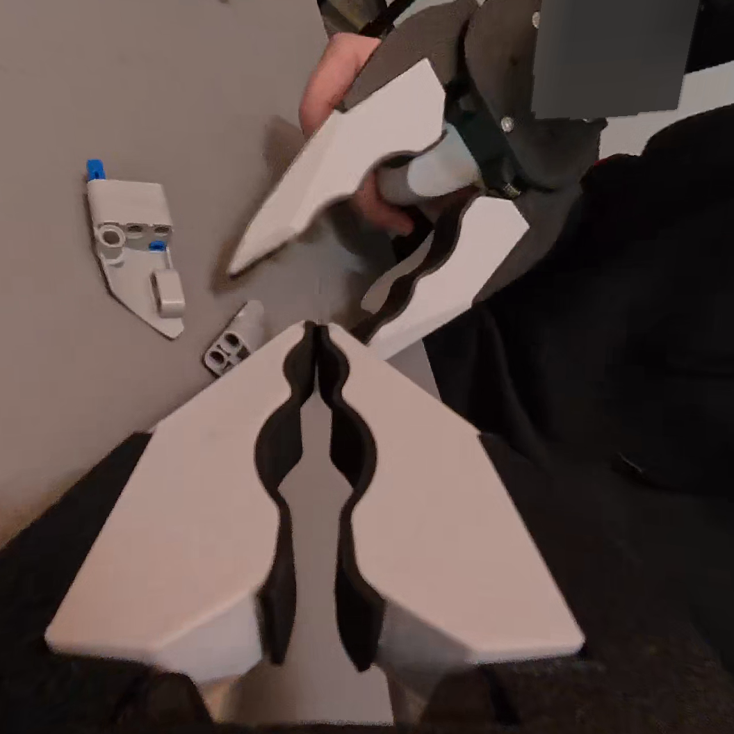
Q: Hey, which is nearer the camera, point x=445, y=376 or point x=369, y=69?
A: Point x=369, y=69.
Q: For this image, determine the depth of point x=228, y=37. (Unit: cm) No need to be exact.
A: ~28 centimeters.
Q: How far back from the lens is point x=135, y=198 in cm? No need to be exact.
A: ~16 centimeters.
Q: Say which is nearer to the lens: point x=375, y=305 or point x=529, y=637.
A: Point x=529, y=637.
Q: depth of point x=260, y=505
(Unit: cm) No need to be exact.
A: ~8 centimeters.
